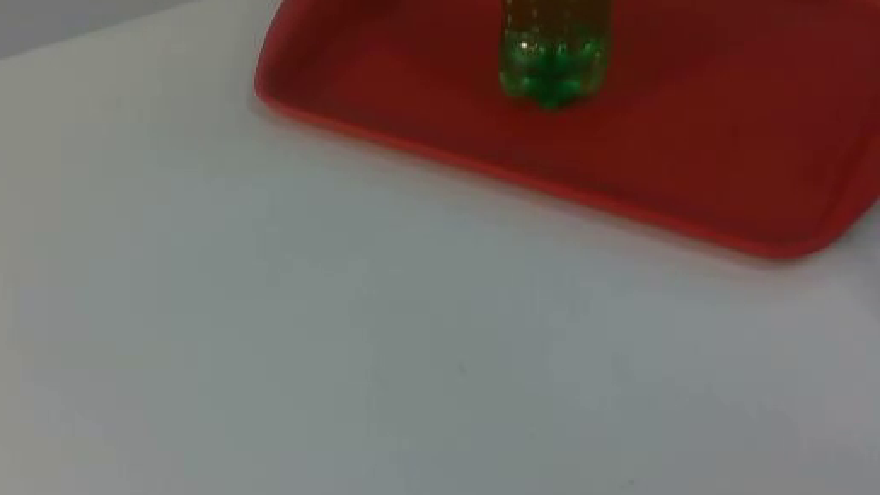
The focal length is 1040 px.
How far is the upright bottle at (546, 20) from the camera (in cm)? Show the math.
Physical size ≈ 5.9 cm
Endpoints: (502, 20), (609, 20)
Apparent size = 609 - 502 = 107 px
Depth = focal length · physical size / apparent size = 1040 · 5.9 / 107 = 57.3 cm
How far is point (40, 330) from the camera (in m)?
0.550
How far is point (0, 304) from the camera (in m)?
0.566
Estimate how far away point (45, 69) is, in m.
0.705
